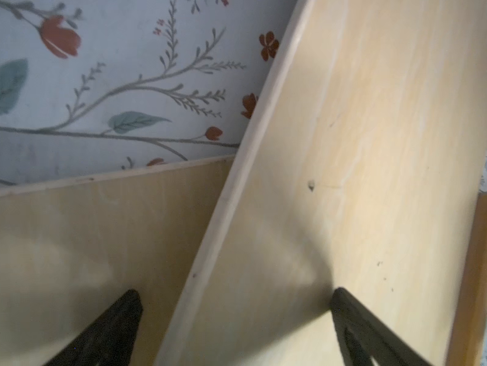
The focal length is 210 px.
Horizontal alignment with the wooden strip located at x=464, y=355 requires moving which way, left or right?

right

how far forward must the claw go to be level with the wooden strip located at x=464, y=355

0.037 m

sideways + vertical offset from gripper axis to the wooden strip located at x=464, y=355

right: 0.210 m and down: 0.127 m

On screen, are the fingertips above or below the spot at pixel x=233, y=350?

above

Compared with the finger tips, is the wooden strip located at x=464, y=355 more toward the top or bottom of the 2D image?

bottom

